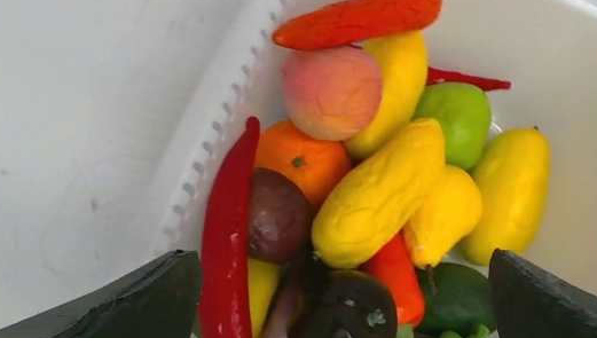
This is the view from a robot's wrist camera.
Input: I'd like the distance from the camera to point (232, 125). In meters, please.
Output: Point (232, 125) sits about 0.284 m away.
Input: Please report the distance between the lens and point (205, 148). In meters, please.
Output: Roughly 0.268 m.
Input: Along the viewing direction, how far away is point (524, 237)? In meters, please.
Output: Somewhere near 0.372 m.
Input: Point (154, 154) vs point (243, 204): is the first one farther from the camera? Reply YES or NO.
Output: YES
